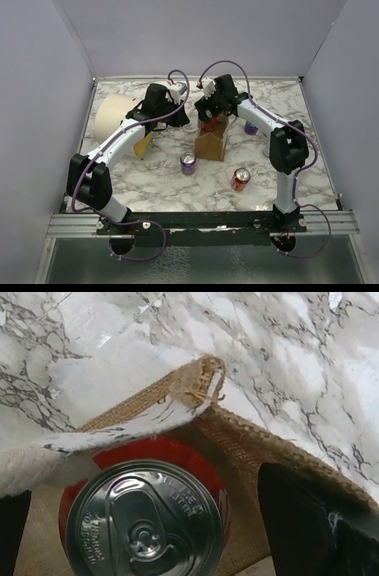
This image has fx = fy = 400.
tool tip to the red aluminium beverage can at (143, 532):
2.5 cm
